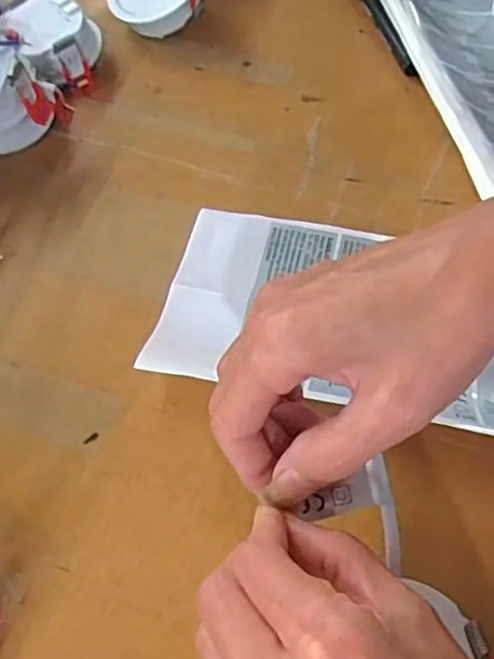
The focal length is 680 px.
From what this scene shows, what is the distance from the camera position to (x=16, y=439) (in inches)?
12.88

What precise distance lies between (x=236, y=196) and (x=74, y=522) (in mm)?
218

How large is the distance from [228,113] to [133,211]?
108 millimetres

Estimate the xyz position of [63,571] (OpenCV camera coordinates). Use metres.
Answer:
(-0.079, 0.104, 0.293)

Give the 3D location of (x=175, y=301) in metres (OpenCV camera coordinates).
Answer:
(-0.038, -0.015, 0.367)

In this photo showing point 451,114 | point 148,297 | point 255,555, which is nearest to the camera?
point 255,555

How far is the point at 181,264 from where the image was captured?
1.265ft

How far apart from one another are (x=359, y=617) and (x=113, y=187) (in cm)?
32.0

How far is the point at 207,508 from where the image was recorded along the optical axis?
1.019 feet

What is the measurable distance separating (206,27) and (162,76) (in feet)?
0.195

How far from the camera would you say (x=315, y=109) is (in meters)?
0.475

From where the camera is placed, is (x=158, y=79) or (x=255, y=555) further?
(x=158, y=79)

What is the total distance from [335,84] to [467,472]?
0.299 metres

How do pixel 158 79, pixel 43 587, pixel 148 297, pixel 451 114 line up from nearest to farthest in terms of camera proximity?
1. pixel 43 587
2. pixel 148 297
3. pixel 451 114
4. pixel 158 79

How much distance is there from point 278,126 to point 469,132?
0.126 metres

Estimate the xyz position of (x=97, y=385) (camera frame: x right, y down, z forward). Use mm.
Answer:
(-76, 29, 346)

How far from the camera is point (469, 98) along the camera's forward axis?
436mm

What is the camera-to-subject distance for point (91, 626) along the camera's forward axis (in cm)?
28.1

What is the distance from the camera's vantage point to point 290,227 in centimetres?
40.2

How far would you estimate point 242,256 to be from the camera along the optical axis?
15.53 inches

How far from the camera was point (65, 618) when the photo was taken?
0.283m

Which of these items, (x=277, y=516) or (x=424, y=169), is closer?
(x=277, y=516)

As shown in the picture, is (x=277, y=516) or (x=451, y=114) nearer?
(x=277, y=516)
